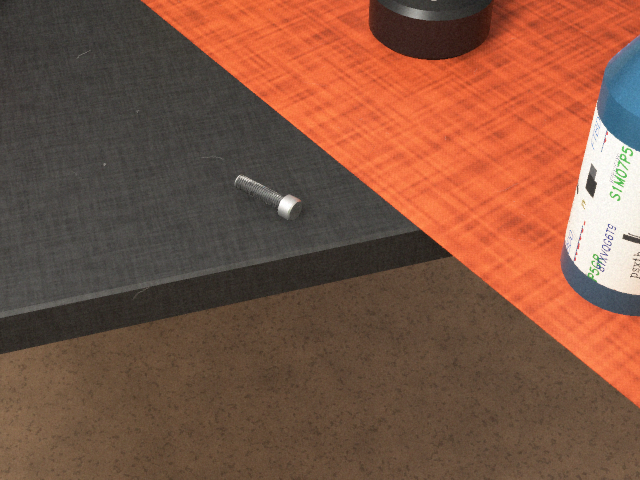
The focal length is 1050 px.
Work out how far the bolt at (270, 197) is from pixel (568, 204). In cm, please. Leave out the unit.
=> 15.9
Quick one: depth of the bolt at (270, 197), in cm? Leave out the unit.
=> 54.7
Tell which is farther away: pixel (457, 237) or pixel (485, 16).
=> pixel (485, 16)
Depth of pixel (361, 227) from the viewer, in cm? Leave out the unit.
=> 54.5
How far from the camera would you say pixel (208, 346) is, in cm? Leave out the unit.
=> 147.8
